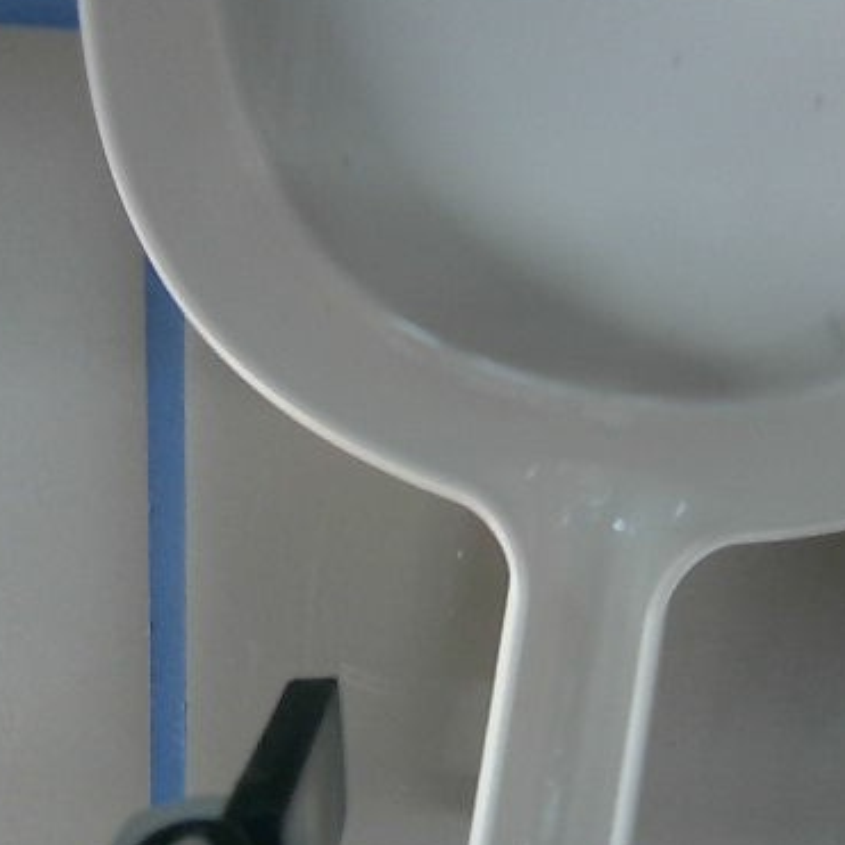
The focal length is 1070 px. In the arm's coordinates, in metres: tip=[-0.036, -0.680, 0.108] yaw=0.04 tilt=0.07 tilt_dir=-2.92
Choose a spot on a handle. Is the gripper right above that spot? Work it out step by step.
Handle: pixel (595, 568)
Spot straight below the gripper: (613, 602)
Error right in the image ≈ -0.004 m
Error up in the image ≈ 0.006 m
Image right, in the arm's axes = (cos(yaw), sin(yaw)) = (cos(0.04), sin(0.04)) = (0.999, 0.040)
Image up, in the arm's axes = (-sin(yaw), cos(yaw)) = (-0.040, 0.999)
Move = error right × image right + error up × image up = -0.004 × (0.999, 0.040) + 0.006 × (-0.040, 0.999) = (-0.004, 0.006) m
Target = tip + move = (-0.036, -0.680) + (-0.004, 0.006) = (-0.040, -0.674) m
Distance to move = √((-0.004)² + 0.006²) = 0.007 m
Lined up (within 0.02 m)? 0.007 < 0.02, so yes
